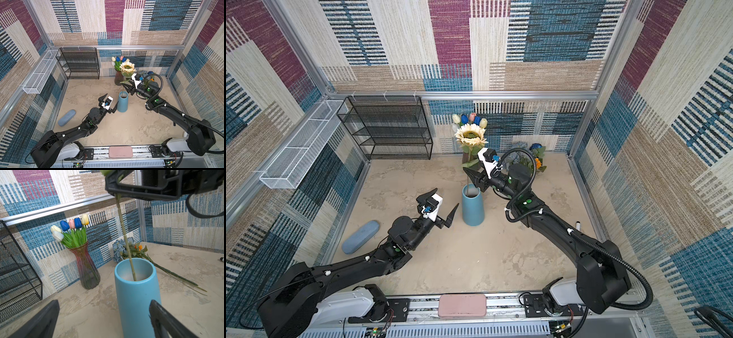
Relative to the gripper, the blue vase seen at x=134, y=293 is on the right.
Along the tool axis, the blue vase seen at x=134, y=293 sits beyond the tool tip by 1.5 inches.
